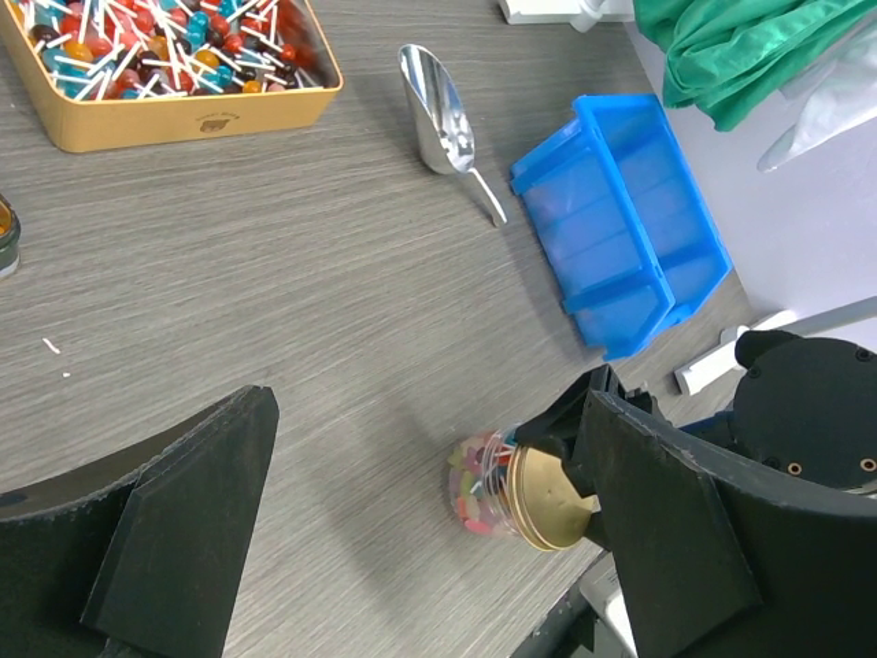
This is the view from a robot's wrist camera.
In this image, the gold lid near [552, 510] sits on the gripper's right.
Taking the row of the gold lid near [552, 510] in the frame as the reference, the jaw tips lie above it.
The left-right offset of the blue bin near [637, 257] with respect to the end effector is 18.3 centimeters right.
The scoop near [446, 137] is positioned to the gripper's right.
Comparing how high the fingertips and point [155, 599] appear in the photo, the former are higher.
